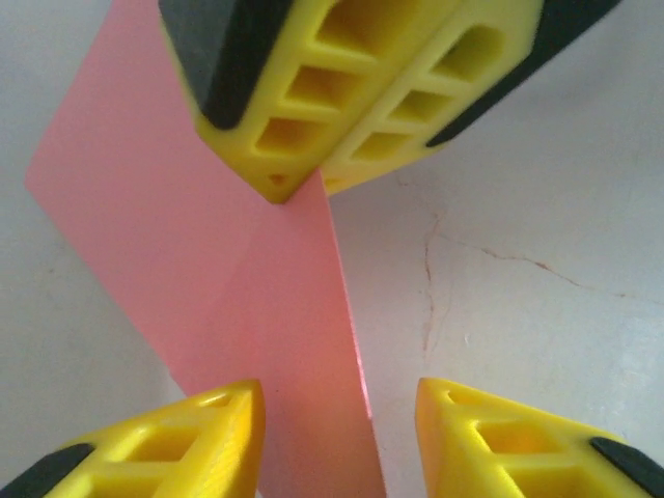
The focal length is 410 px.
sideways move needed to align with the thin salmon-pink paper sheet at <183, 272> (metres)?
Left 0.048 metres.
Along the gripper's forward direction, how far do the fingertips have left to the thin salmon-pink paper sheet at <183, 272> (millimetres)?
41 millimetres.
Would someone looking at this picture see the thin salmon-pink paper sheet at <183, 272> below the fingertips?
No.
